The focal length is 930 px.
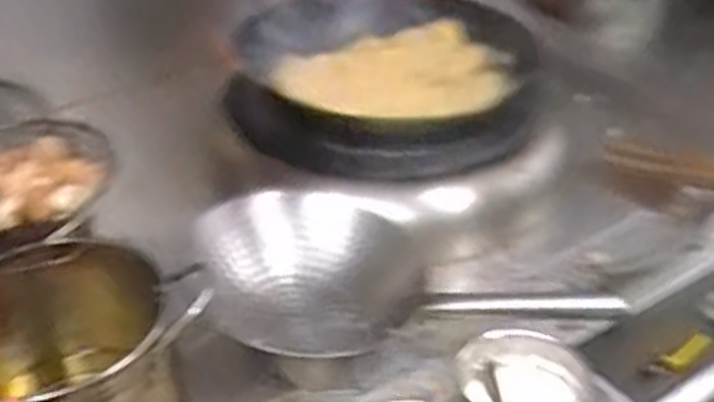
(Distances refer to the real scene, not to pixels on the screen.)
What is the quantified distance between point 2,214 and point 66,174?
0.124 m

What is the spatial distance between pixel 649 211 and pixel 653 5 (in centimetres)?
68.9

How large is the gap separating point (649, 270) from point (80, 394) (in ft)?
2.371

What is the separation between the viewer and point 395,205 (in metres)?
1.325

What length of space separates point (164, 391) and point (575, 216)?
72.6 cm

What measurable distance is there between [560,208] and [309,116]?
397 millimetres

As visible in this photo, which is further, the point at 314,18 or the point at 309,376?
the point at 314,18

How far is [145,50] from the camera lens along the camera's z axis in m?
1.952

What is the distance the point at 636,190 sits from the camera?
55.62 inches

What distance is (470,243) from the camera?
1.297 metres

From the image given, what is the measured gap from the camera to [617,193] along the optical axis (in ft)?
4.627

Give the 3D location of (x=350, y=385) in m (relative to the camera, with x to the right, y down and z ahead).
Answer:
(-0.008, 0.214, 1.076)

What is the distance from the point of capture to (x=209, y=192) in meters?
1.407

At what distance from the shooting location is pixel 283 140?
1370 millimetres

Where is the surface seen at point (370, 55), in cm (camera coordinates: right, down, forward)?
(2.2, -23.5, 150.7)

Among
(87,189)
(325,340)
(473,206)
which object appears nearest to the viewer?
(87,189)

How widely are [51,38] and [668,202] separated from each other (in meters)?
1.172

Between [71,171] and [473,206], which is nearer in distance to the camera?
[71,171]

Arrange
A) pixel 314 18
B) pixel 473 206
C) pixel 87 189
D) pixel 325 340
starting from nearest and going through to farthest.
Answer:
pixel 87 189 → pixel 325 340 → pixel 473 206 → pixel 314 18

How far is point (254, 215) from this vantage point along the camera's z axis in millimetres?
1218

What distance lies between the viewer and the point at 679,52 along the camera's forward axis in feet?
6.070

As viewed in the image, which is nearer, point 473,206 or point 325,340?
point 325,340

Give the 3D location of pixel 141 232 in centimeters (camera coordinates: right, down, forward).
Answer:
(-32.5, 4.8, 139.8)
